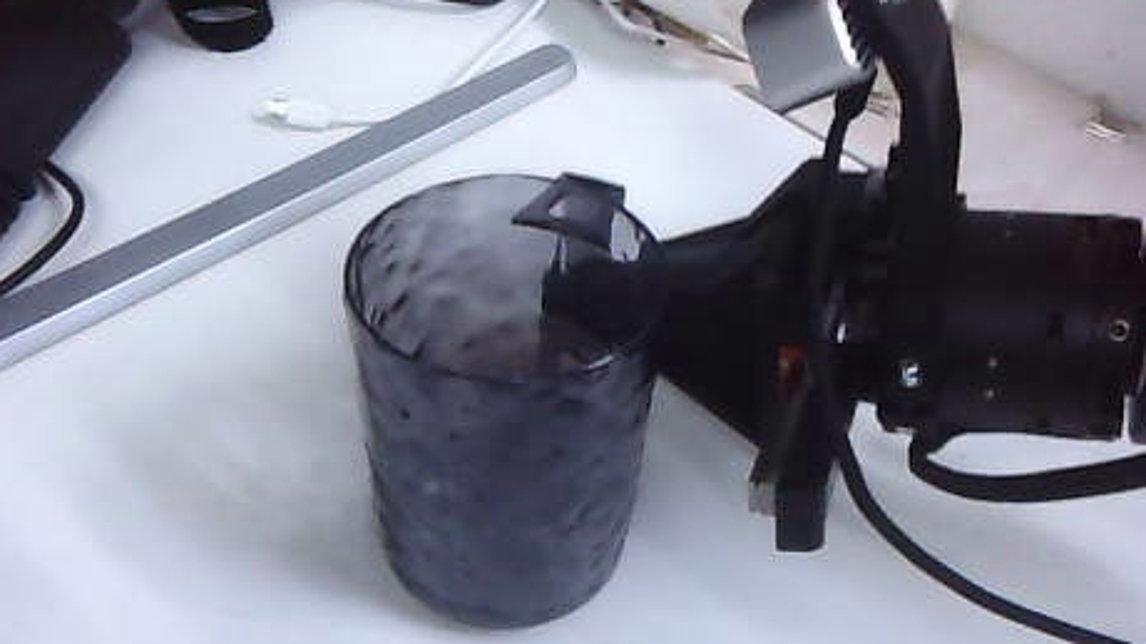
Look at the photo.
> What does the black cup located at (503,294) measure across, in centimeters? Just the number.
6.5
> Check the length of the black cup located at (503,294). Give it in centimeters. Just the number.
11.8
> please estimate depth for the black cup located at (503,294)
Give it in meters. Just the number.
0.279
